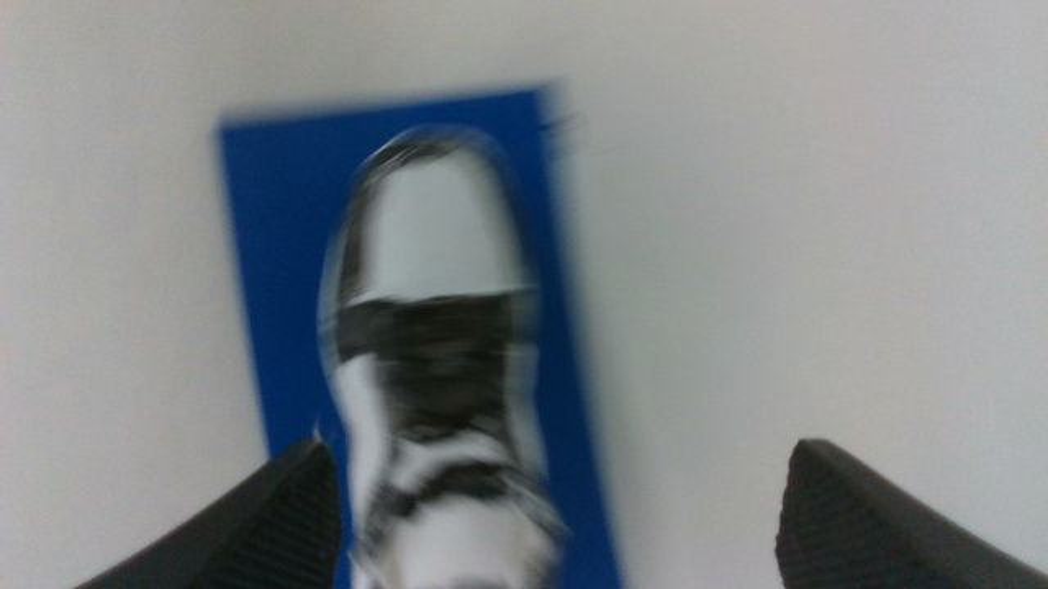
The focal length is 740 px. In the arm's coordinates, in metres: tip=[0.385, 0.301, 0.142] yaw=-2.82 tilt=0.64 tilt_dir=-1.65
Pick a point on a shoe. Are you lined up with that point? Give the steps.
Shoe: at (436, 328)
Where the gripper would land, going straight down: (490, 491)
Gap right in the image ≈ -0.013 m
Gap up in the image ≈ 0.037 m
Image right, in the arm's axes = (cos(yaw), sin(yaw)) = (cos(-2.82), sin(-2.82)) = (-0.949, -0.316)
Image up, in the arm's axes = (-sin(yaw), cos(yaw)) = (0.316, -0.949)
Move = gap right × image right + gap up × image up = -0.013 × (-0.949, -0.316) + 0.037 × (0.316, -0.949) = (0.024, -0.031) m
Goal = tip + move = (0.385, 0.301) + (0.024, -0.031) = (0.409, 0.270) m
Length of the move = √(0.024² + (-0.031)²) = 0.039 m
Lined up (within 0.02 m)? 0.039 ≥ 0.02, so no
